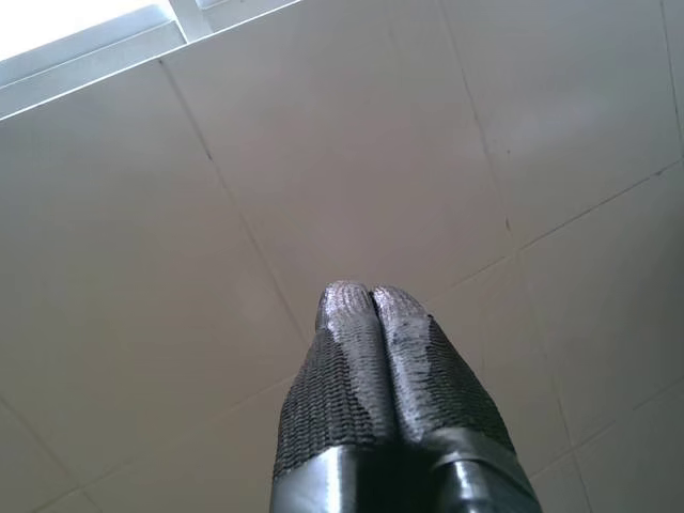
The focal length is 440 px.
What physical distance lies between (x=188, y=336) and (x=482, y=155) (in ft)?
0.878

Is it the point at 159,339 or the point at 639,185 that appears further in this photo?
the point at 639,185

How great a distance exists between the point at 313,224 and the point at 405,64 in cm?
13.3

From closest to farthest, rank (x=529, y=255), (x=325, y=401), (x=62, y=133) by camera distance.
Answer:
(x=325, y=401) → (x=62, y=133) → (x=529, y=255)

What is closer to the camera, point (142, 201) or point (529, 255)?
point (142, 201)

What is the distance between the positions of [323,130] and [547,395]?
1.149 feet

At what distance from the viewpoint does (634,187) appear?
40.8 cm

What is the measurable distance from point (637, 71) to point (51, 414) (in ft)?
1.776

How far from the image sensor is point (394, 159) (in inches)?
12.90

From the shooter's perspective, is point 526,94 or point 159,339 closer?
point 159,339

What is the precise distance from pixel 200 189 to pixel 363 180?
0.382 feet

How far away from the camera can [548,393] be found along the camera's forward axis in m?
0.443

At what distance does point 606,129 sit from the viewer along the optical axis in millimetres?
382

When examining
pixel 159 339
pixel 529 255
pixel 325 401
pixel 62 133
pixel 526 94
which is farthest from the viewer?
pixel 529 255

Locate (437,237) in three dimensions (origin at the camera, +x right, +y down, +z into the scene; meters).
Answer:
(0.077, -0.016, 0.357)

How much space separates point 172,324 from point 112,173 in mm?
110

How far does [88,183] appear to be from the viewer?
271mm

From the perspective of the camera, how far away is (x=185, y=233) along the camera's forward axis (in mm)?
296

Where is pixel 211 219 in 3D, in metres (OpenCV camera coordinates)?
(-0.092, -0.026, 0.299)

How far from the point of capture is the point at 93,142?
0.266 meters

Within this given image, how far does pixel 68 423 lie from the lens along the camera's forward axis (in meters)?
0.309

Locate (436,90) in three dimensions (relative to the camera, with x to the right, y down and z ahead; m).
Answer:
(0.069, -0.125, 0.323)

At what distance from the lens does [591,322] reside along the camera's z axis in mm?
435
